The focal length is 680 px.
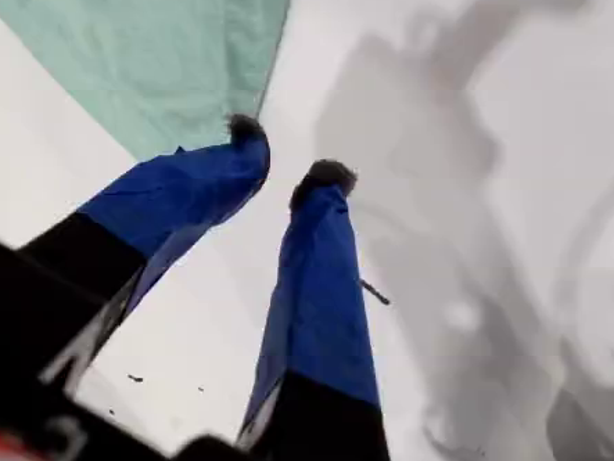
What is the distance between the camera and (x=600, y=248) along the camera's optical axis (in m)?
0.223

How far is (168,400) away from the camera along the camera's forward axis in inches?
14.52

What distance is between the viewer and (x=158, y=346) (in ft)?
1.191

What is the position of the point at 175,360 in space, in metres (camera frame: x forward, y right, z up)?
(0.358, -0.069, -0.069)

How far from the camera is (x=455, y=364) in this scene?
0.266 metres

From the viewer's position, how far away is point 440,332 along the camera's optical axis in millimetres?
266

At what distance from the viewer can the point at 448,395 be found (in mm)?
270

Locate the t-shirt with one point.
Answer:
(133, 3)

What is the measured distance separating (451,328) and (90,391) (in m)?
0.235

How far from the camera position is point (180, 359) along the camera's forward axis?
35.6 cm

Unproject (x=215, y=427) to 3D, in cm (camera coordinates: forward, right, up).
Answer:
(35.4, -4.8, -10.2)

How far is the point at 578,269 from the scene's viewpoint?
228mm
